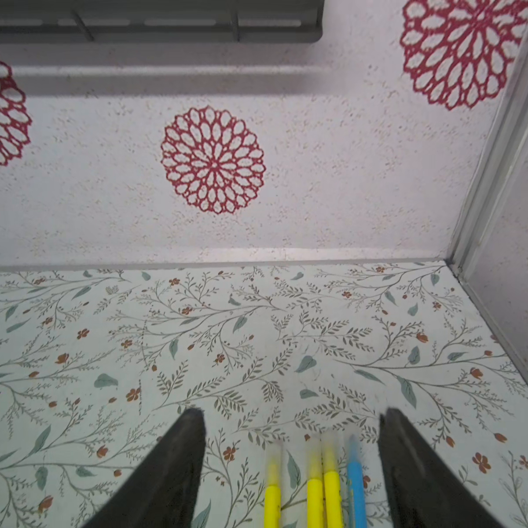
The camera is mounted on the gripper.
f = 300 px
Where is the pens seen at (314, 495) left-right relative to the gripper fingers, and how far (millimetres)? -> 19 millimetres right
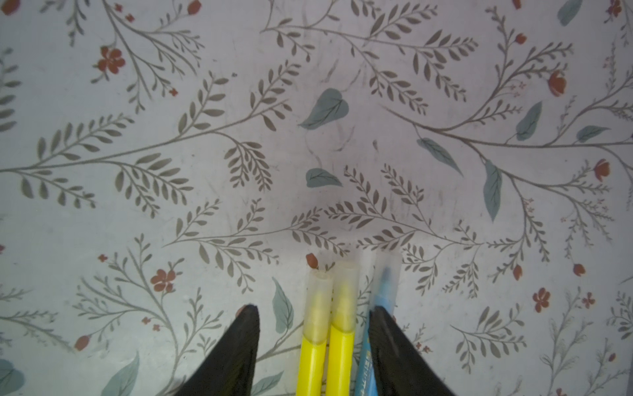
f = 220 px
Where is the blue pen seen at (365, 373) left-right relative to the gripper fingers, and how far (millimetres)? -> 32 millimetres right
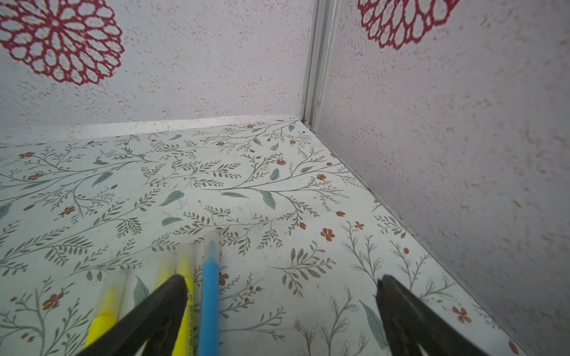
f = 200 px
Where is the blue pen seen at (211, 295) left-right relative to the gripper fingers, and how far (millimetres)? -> 63 millimetres left
